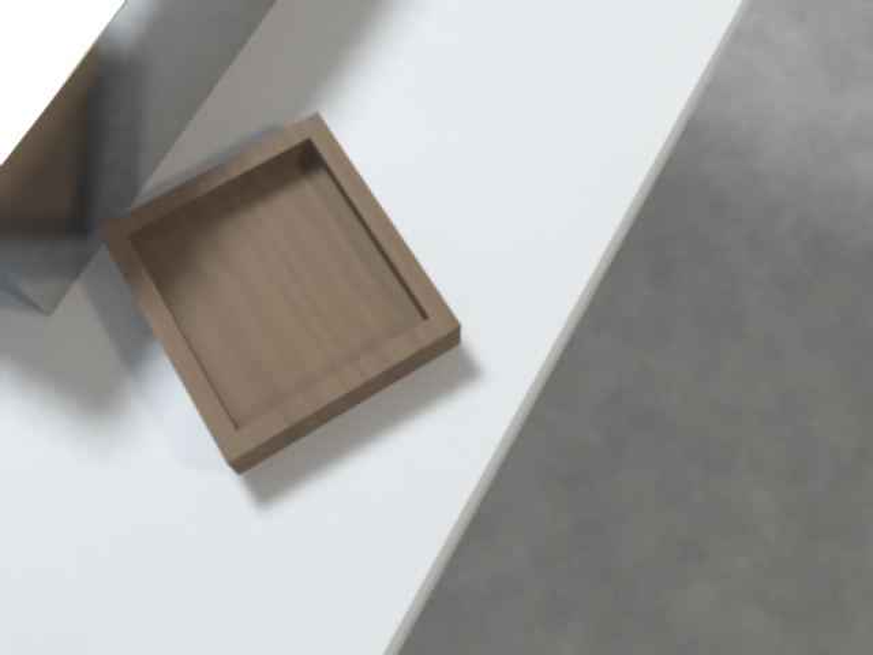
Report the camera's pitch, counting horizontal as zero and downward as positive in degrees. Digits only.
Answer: 70
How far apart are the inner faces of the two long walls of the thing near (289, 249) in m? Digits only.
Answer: 0.062
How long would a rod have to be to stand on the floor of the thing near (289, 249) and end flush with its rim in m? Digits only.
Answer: 0.010
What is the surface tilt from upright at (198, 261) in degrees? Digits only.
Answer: 90
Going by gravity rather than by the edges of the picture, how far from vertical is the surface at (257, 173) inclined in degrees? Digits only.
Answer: 2
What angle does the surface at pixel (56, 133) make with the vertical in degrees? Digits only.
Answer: 0
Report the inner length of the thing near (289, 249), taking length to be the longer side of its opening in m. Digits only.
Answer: 0.070
